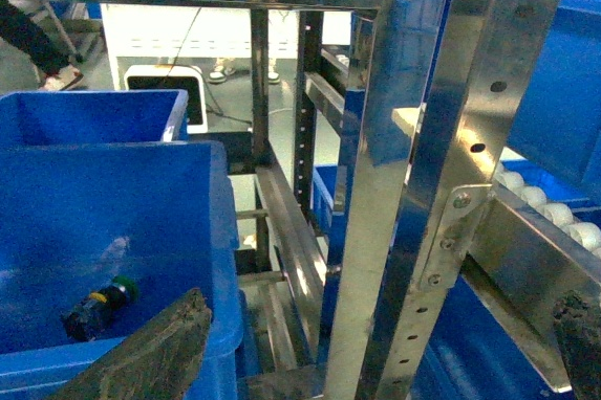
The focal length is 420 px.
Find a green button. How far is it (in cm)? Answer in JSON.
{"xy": [100, 308], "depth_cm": 47.3}
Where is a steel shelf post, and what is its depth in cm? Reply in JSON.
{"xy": [441, 190], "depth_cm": 34.5}
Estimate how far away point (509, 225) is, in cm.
34.4
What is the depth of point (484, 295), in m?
0.386
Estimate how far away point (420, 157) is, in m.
0.359
